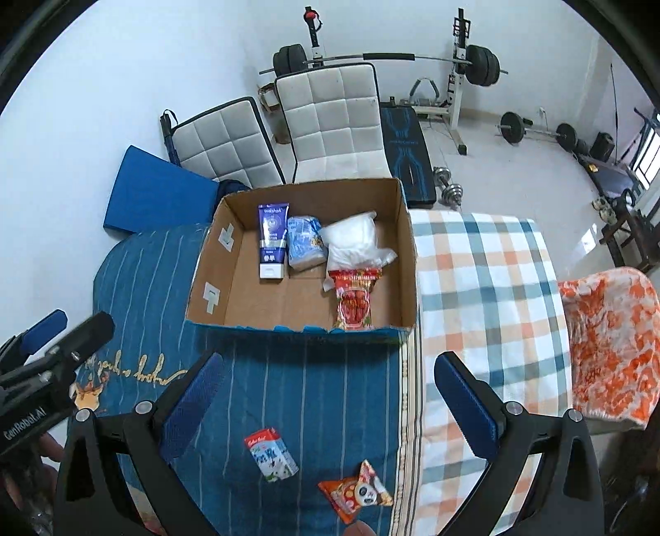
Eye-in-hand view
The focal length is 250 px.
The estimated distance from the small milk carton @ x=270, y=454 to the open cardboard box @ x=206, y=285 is 33.5cm.
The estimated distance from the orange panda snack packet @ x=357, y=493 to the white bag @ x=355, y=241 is 44.3cm.
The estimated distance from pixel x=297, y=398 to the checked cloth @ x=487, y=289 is 40.9cm.
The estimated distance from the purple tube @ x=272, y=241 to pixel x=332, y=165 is 75.9cm.
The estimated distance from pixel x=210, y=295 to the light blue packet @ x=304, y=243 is 21.5cm.
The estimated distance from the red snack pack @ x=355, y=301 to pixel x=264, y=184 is 84.1cm.
